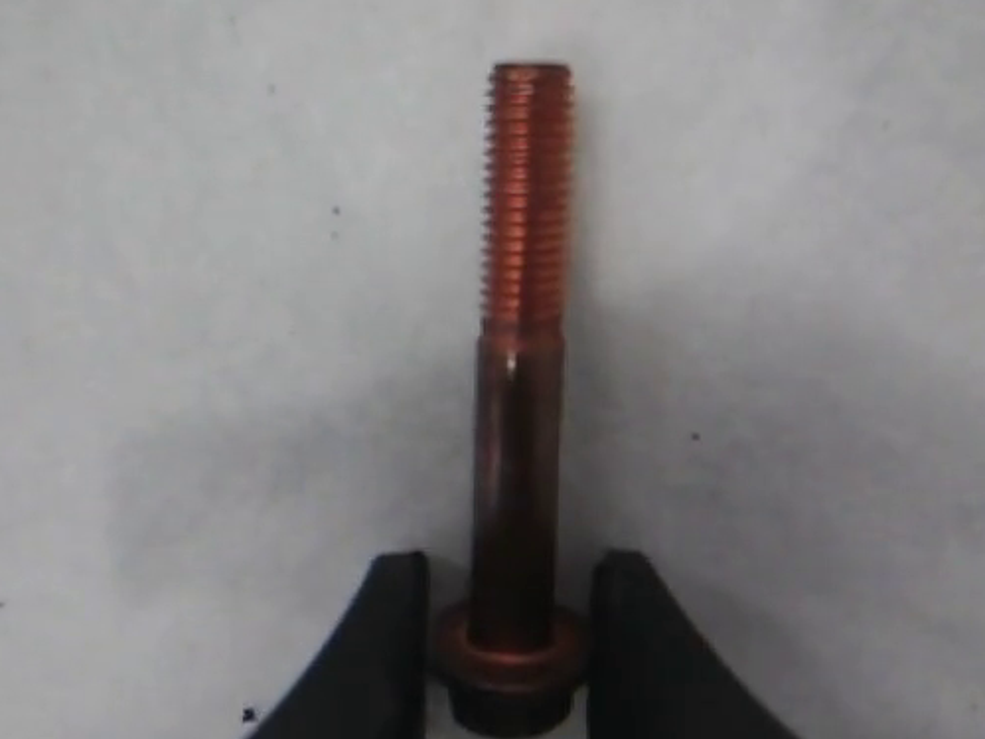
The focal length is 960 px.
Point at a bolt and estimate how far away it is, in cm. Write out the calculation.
Position in the image: (518, 350)
Endpoints: (509, 64), (509, 738)
Size in pixels = 738 - 64 = 674 px
True size: about 6.9 cm
Distance from the camera = focal length * true size / size in pixels = 960 * 6.9 / 674 = 9.8 cm
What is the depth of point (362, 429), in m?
0.117
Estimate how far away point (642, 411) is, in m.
0.117
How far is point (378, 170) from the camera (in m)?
0.109
